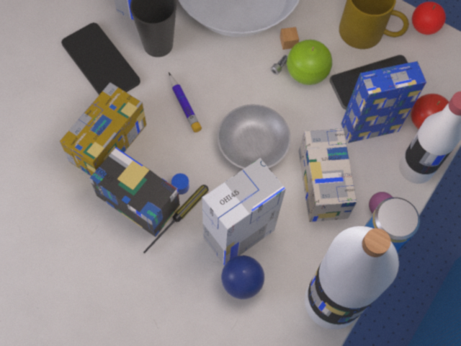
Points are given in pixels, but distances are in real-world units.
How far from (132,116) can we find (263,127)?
8.96 inches

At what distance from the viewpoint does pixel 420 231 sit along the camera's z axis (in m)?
2.096

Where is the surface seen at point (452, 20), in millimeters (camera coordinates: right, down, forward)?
(793, -544, 2413)

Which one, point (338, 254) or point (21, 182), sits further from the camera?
point (21, 182)

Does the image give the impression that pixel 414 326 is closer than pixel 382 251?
No

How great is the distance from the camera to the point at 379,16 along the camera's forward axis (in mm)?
1153

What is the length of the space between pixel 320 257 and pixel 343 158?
6.44 inches

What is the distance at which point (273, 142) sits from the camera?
1.157m

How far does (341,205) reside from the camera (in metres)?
1.048

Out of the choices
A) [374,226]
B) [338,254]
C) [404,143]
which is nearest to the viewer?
[338,254]

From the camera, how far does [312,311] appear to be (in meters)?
1.015

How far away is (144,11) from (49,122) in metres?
0.254

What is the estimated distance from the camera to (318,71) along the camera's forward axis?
115.2 cm

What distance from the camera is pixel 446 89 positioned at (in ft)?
3.980

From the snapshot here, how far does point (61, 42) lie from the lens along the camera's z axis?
122.1 centimetres

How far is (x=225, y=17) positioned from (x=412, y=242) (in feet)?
3.676

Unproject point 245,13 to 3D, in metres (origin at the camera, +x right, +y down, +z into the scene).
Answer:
(0.029, -0.298, 1.261)
